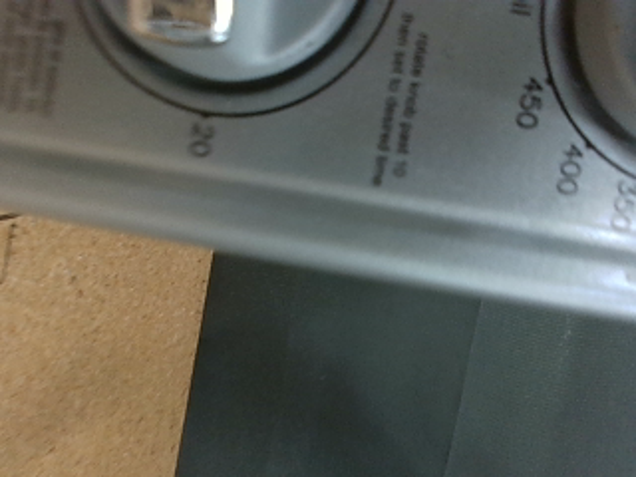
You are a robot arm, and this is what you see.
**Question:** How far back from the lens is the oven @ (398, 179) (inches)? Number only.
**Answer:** 3.1

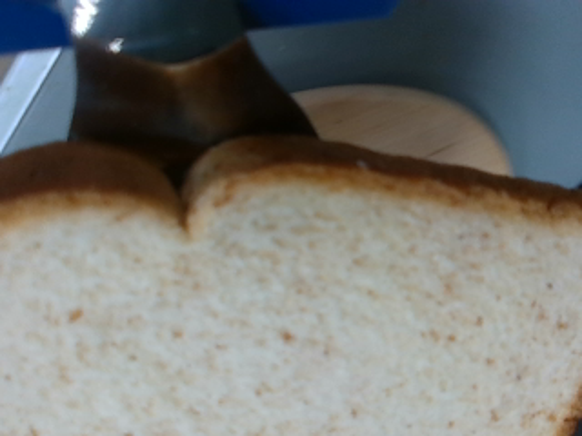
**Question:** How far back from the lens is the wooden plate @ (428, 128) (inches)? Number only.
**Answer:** 6.6

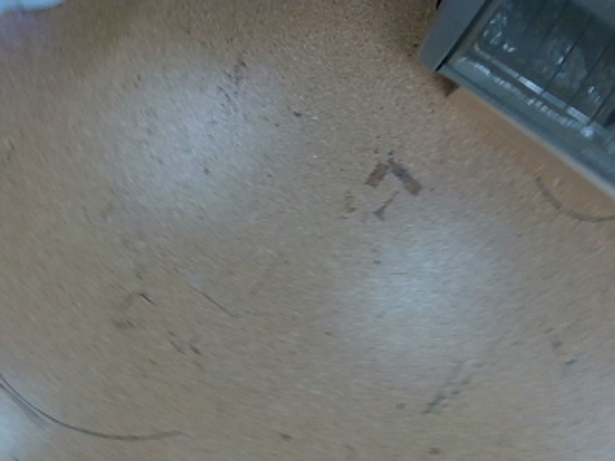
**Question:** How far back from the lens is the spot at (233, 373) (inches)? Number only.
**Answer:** 21.1

